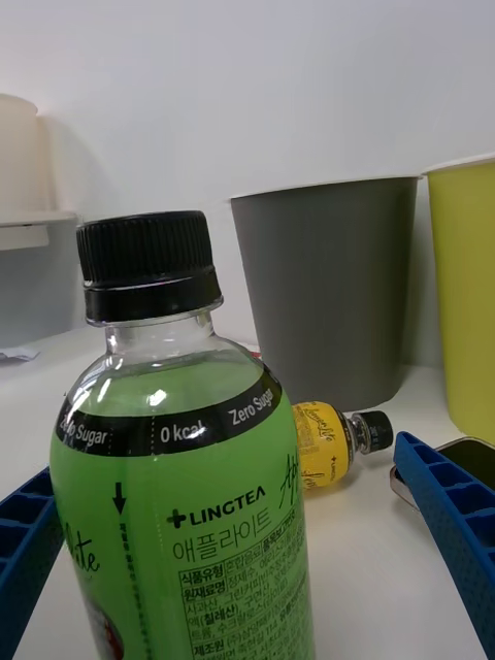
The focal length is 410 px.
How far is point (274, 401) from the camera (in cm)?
12.0
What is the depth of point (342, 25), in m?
0.46
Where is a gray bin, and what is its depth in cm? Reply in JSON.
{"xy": [329, 284], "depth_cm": 38.1}
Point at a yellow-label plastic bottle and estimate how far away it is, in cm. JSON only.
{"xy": [321, 452], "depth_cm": 28.9}
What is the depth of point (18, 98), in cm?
85.0
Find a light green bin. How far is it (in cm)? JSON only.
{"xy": [470, 288], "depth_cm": 31.3}
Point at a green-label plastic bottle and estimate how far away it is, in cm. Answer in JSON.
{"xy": [186, 484], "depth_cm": 9.7}
